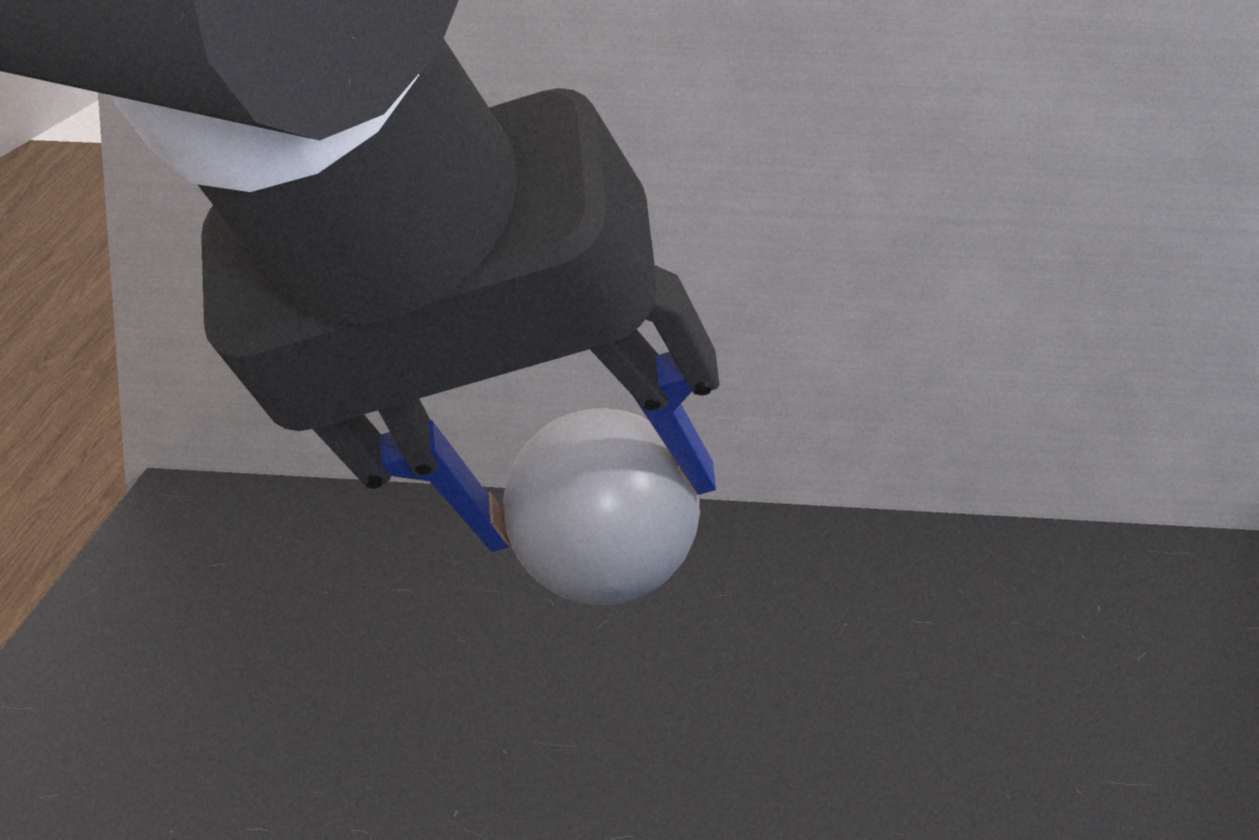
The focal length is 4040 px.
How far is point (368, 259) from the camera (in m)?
1.003
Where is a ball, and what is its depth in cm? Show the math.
Position in the image: (599, 508)
Opposite edges: (542, 427), (650, 590)
Apparent size = √((650 - 542)² + (590 - 427)²) = 196 px
Real size ≈ 5.6 cm
Depth = focal length · real size / apparent size = 4040 · 5.6 / 196 = 115.4 cm
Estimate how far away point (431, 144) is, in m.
0.991
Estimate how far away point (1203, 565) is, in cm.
186.9
